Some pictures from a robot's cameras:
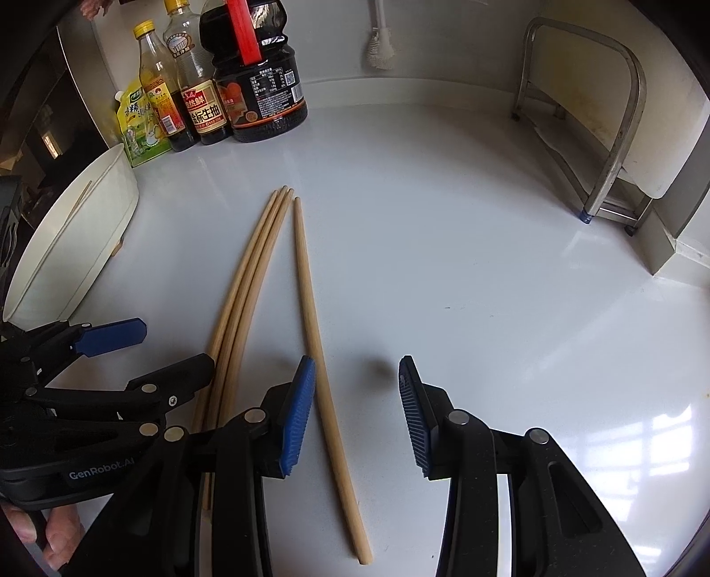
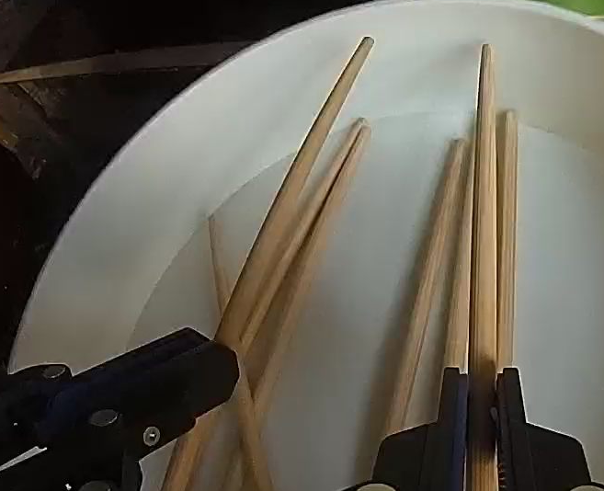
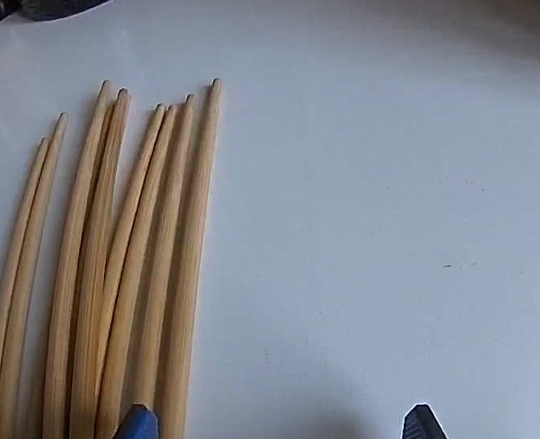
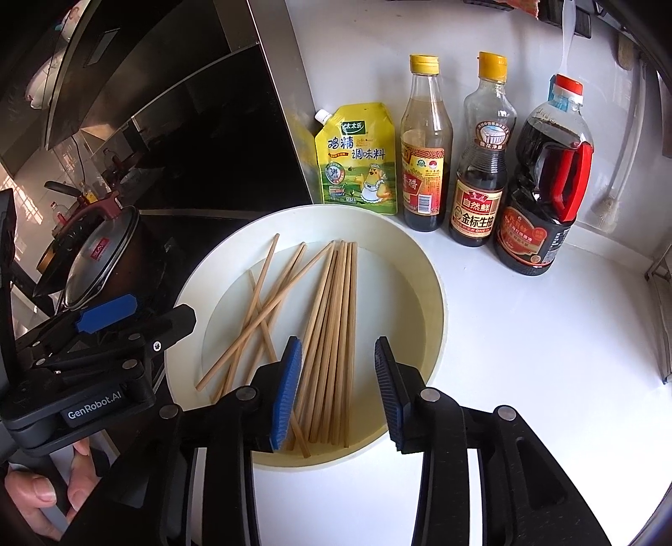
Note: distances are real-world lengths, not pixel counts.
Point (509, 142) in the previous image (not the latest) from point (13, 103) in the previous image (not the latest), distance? 25.2 cm
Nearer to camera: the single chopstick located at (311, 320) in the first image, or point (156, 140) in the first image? the single chopstick located at (311, 320) in the first image
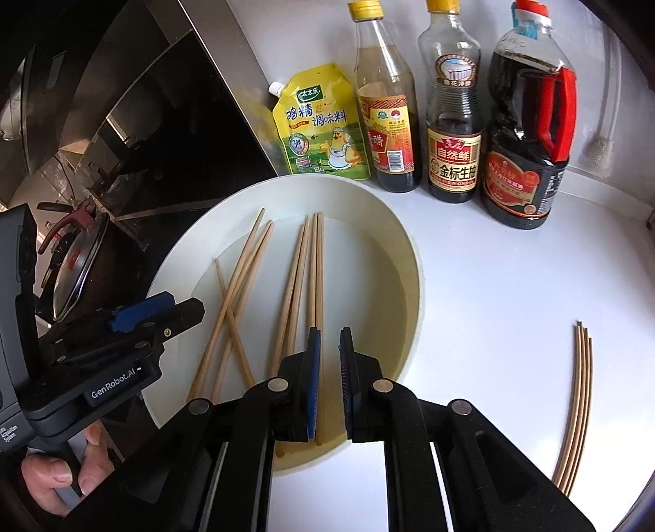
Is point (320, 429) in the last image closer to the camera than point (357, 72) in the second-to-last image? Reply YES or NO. YES
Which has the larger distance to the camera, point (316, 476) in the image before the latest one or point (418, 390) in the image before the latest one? point (316, 476) in the image before the latest one
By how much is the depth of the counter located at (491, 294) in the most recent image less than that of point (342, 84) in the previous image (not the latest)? 7.0 cm
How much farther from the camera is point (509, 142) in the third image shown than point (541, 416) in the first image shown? 7.9 cm
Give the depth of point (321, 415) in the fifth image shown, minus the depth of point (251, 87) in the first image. -2.9 cm
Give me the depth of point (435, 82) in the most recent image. 16.7 cm
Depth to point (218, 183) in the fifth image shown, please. 38.5 cm
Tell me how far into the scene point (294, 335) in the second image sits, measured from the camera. 22.2 cm
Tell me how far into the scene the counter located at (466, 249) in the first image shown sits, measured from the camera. 16.6 cm
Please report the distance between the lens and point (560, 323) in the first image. 13.3 cm
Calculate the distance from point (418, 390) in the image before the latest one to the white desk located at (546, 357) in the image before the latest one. 26.4 cm
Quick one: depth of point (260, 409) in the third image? 13.4 cm
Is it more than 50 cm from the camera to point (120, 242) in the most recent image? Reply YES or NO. NO
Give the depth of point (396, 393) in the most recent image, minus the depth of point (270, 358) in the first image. -7.0 cm
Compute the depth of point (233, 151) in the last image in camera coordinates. 31.4 cm
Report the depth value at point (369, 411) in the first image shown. 12.4 cm
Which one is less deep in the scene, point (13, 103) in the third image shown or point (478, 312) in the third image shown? point (478, 312) in the third image shown
